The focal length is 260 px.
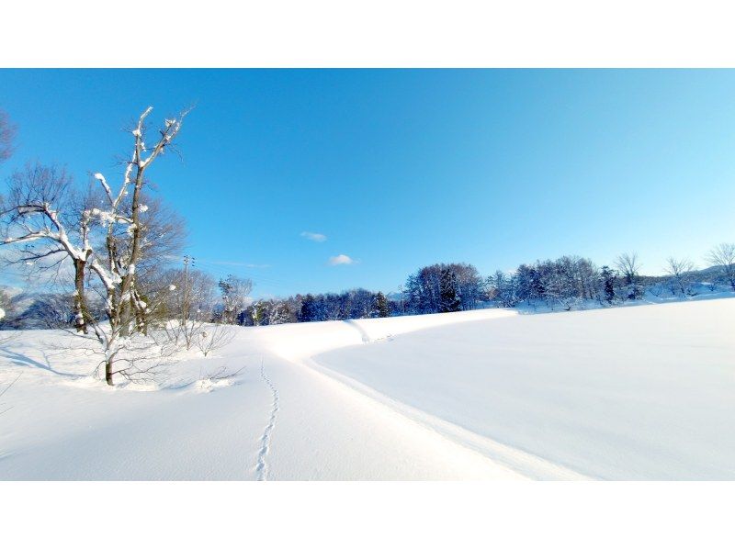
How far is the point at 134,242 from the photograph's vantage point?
6020 millimetres

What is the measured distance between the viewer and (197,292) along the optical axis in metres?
15.3

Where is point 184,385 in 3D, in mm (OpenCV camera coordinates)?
(-4203, 2539, 5895)

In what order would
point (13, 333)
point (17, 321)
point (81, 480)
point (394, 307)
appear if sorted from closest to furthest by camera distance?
1. point (81, 480)
2. point (13, 333)
3. point (17, 321)
4. point (394, 307)

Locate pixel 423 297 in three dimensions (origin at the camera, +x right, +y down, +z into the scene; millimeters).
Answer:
(11346, 4782, 52469)

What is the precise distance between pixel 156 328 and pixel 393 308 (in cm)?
6037

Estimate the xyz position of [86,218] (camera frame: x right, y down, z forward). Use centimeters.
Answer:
(-834, -168, 764)

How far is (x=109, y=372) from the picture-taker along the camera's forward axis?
5742 millimetres

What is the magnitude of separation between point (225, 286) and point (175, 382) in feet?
129

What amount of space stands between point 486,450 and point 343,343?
1620 cm

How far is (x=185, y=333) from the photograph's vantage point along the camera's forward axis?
11.8 metres

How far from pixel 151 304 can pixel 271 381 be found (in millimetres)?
7988

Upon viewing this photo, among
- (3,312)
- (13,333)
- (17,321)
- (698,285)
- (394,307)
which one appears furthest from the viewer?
(394,307)

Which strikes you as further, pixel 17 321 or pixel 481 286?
pixel 481 286

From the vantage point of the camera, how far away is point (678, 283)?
130ft

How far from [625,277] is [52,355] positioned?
214 ft

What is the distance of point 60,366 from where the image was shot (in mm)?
7531

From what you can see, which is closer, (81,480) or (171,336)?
(81,480)

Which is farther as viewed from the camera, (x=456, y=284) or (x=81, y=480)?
(x=456, y=284)

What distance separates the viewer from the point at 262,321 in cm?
4828

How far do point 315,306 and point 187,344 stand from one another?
49038mm

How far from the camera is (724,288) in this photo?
37812 mm

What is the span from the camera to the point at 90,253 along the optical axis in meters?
6.83
